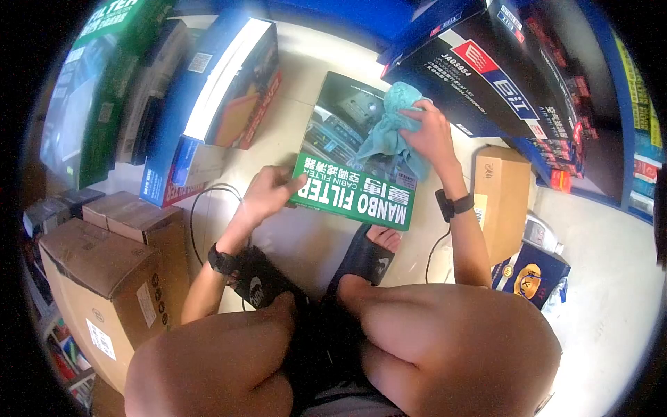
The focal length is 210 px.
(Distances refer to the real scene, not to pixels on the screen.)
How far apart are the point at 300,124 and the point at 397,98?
220mm

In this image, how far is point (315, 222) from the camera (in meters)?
0.511

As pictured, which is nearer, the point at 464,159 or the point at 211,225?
the point at 211,225

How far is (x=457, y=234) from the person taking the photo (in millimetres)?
351

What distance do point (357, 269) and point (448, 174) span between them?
0.304 meters

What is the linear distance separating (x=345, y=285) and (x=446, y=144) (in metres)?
0.368

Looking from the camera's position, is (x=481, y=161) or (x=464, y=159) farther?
(x=464, y=159)

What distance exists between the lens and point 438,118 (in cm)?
33.8

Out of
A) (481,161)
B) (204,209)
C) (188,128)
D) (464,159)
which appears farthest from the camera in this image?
(464,159)

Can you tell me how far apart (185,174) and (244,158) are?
0.608 ft

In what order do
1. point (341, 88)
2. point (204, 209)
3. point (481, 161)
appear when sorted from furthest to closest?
point (481, 161), point (204, 209), point (341, 88)

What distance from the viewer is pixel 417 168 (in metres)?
0.439

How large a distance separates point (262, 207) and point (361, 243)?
283mm

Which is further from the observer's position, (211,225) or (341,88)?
(211,225)

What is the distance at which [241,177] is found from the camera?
0.435 m

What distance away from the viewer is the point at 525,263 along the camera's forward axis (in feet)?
1.952

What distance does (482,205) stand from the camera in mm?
547

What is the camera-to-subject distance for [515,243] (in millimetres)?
604

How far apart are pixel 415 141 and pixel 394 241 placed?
0.247m

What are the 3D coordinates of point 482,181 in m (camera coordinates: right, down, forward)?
(0.404, -0.105, 0.532)

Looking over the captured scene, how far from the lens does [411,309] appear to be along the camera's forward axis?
212mm

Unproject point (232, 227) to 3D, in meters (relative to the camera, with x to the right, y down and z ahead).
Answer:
(-0.165, 0.016, 0.282)

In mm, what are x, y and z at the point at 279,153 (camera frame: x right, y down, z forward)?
(-145, -141, 442)
